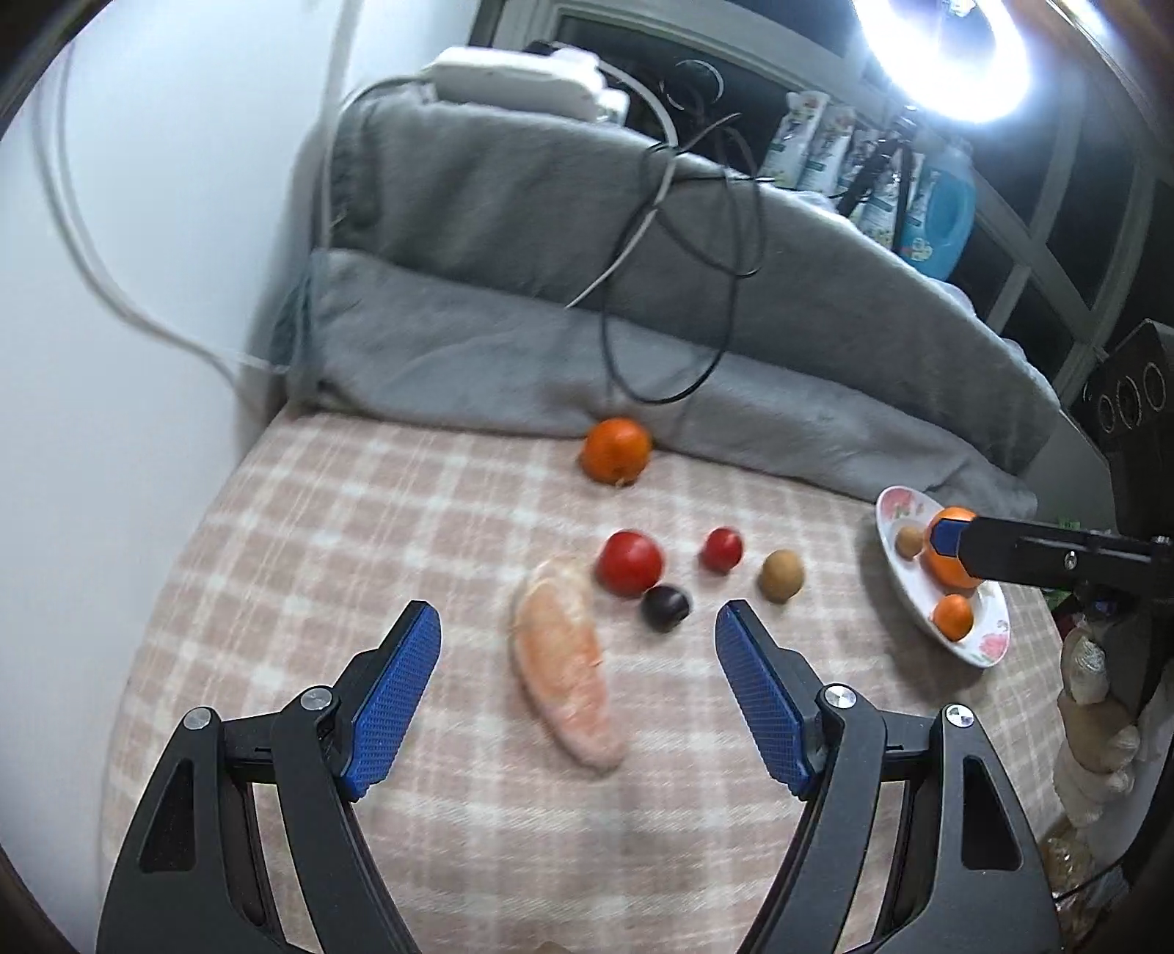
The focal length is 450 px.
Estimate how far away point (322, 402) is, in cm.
25.6
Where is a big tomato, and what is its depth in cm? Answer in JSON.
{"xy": [629, 561], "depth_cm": 21.9}
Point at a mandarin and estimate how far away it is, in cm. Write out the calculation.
Location: (615, 450)
Edge pixels: (605, 484), (627, 417)
Apparent span = sqrt((627 - 605)^2 + (484 - 417)^2) = 71 px
Physical span ≈ 4.4 cm
Depth = focal length * physical span / apparent span = 450 * 4.4 / 71 = 27.9 cm
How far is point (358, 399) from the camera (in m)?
0.259
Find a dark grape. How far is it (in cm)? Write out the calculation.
Location: (665, 607)
Edge pixels: (646, 624), (681, 589)
Apparent span = sqrt((681 - 646)^2 + (624 - 589)^2) = 49 px
Physical span ≈ 2.5 cm
Depth = focal length * physical span / apparent span = 450 * 2.5 / 49 = 23.0 cm
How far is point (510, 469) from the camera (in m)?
0.273
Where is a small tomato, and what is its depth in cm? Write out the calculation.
Location: (722, 547)
Edge pixels: (711, 573), (734, 528)
Apparent span = sqrt((734 - 711)^2 + (573 - 528)^2) = 51 px
Physical span ≈ 2.9 cm
Depth = focal length * physical span / apparent span = 450 * 2.9 / 51 = 25.6 cm
